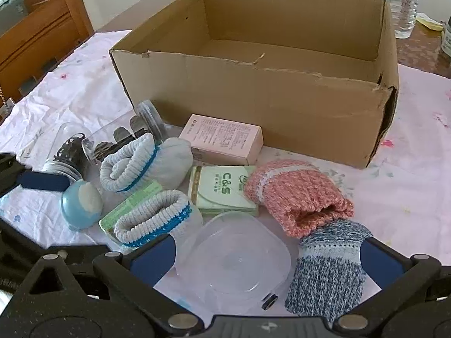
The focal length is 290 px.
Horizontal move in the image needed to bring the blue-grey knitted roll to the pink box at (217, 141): left.
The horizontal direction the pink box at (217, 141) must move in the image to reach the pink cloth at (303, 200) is right.
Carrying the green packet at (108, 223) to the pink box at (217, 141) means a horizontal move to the right in the frame.
